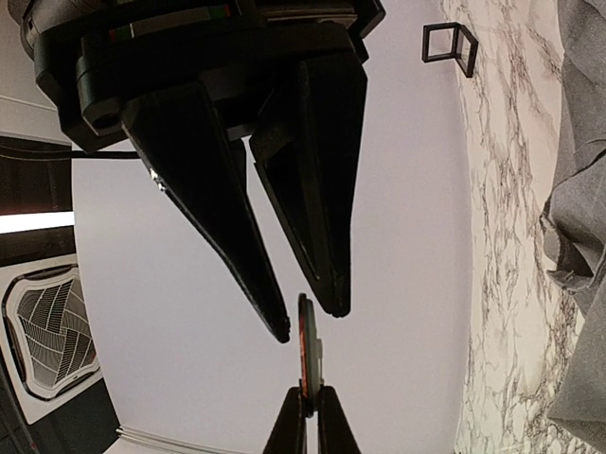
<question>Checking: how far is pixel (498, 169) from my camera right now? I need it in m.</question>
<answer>0.394 meters</answer>
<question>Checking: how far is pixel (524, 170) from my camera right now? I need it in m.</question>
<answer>0.320 meters</answer>
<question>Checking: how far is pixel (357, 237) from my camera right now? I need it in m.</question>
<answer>0.596 meters</answer>
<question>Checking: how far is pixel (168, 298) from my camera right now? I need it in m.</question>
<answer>0.673 meters</answer>
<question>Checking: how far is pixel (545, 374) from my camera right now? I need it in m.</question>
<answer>0.263 meters</answer>
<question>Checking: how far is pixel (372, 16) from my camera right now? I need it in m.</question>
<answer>0.086 meters</answer>
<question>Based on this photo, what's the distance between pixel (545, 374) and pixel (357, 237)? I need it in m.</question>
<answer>0.403 meters</answer>
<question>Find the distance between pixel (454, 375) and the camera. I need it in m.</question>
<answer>0.584 meters</answer>
